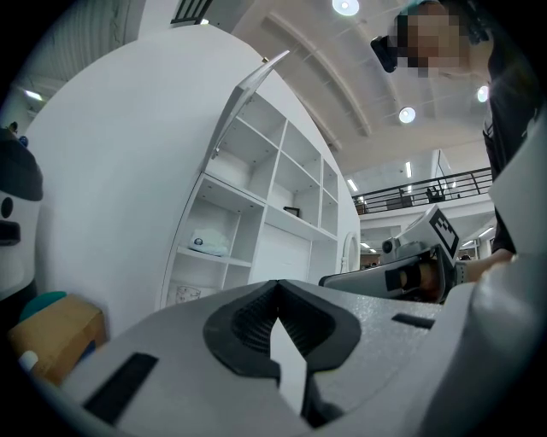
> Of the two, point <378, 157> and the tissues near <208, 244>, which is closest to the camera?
Pretty sure it's the tissues near <208, 244>.
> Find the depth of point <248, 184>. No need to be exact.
76 cm or so.
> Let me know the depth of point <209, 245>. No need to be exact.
38 cm from the camera.
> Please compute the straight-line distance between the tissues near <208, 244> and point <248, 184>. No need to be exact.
I'd say 48 cm.
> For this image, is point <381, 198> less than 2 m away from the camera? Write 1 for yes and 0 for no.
0
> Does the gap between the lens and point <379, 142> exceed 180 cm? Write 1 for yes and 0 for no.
1
